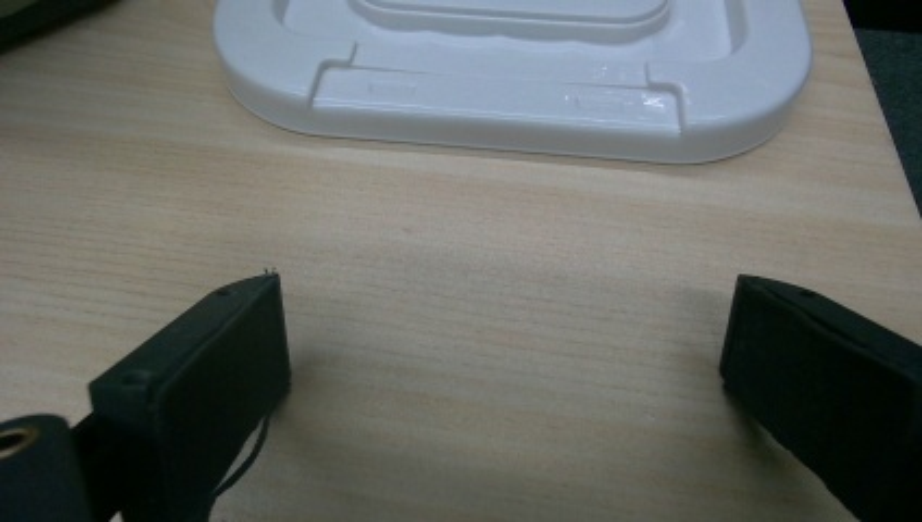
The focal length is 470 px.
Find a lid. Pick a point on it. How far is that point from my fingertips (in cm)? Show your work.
Where the fingertips would meet: pixel (497, 288), depth ≈ 11.2 cm
Lid: pixel (512, 66), depth ≈ 13.4 cm
Ahead = object depth − fingertip depth = 13.4 − 11.2 = 2.2 cm
Right of the fingertips ≈ 0.6 cm
Down from the fingertips ≈ -6.2 cm
Distance = √(ahead² + right² + down²) = √(2.2² + 0.6² + (-6.2)²) = 6.6 cm
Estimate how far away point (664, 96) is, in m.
0.121
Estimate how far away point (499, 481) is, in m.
0.090
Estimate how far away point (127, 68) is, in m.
0.144
